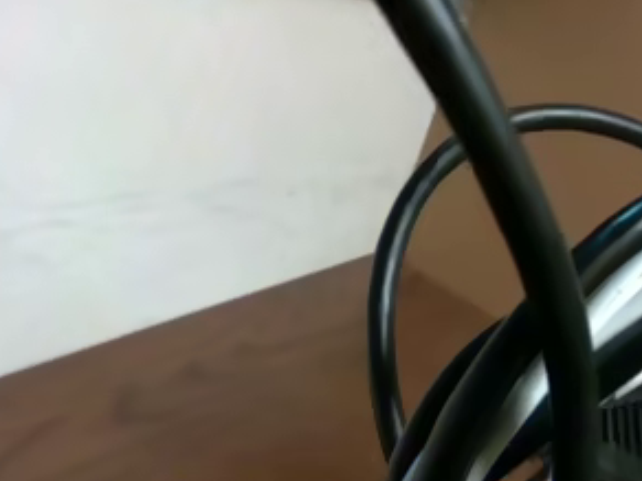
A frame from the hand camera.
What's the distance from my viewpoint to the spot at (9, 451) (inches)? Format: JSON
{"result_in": 22.2}
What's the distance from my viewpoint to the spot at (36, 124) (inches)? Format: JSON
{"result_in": 21.5}
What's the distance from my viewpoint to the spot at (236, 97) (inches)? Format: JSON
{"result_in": 27.3}
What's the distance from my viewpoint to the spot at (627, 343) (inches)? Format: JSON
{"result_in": 3.3}
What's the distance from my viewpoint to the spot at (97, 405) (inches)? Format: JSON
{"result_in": 25.0}
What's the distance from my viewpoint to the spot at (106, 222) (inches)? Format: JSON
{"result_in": 25.3}
